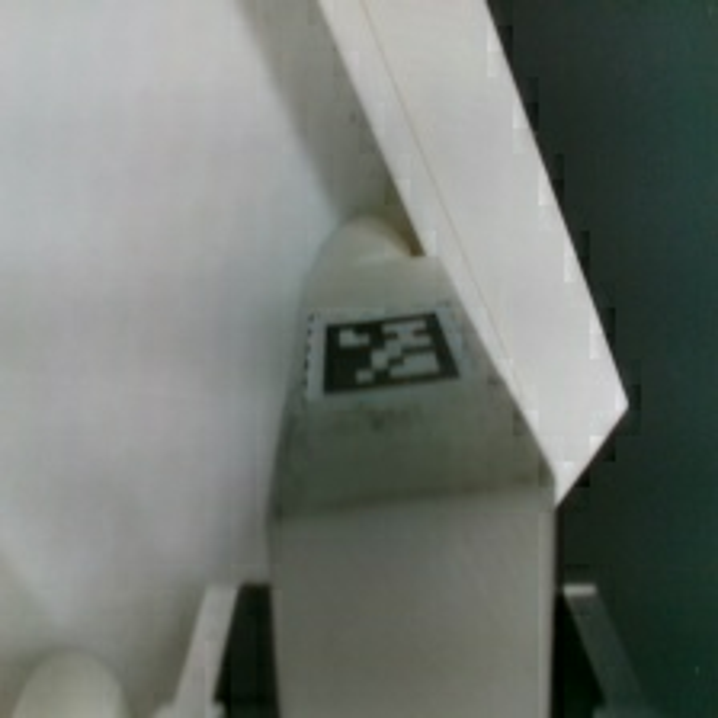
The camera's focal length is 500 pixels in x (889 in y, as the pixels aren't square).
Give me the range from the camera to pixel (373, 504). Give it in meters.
0.067 m
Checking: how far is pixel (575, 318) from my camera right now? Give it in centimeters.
12.4 cm
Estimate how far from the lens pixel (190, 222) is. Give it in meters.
0.135 m
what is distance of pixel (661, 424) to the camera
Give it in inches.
6.5 in
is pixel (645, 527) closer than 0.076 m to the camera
no
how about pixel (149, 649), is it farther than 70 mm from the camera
yes
